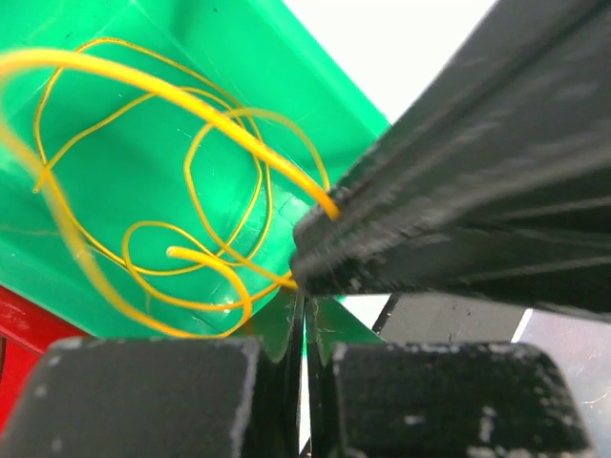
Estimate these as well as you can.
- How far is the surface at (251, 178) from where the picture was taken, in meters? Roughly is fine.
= 0.20
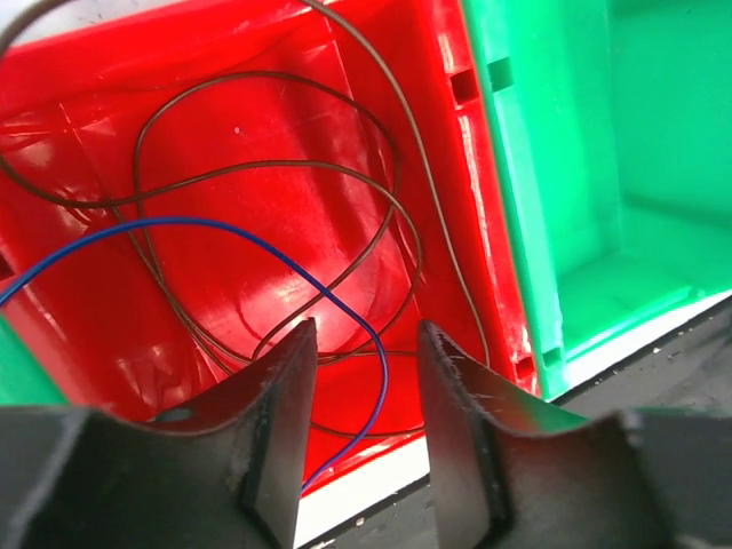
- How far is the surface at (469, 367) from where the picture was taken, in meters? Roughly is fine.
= 0.10
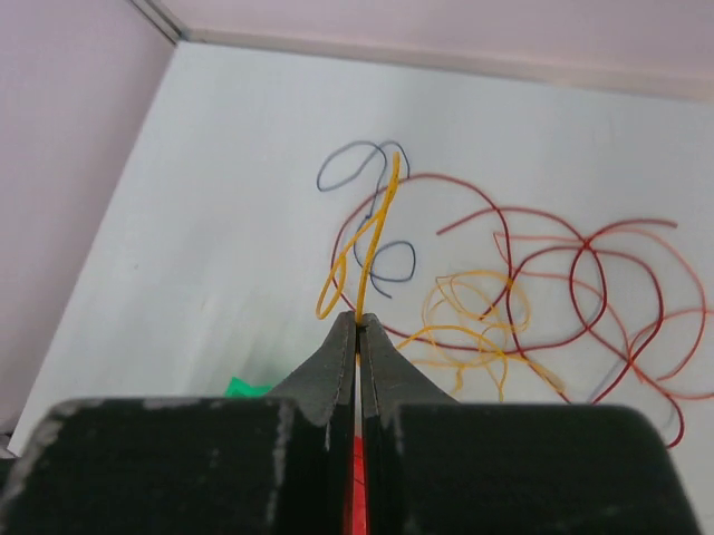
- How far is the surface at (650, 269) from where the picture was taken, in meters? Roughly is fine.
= 0.44
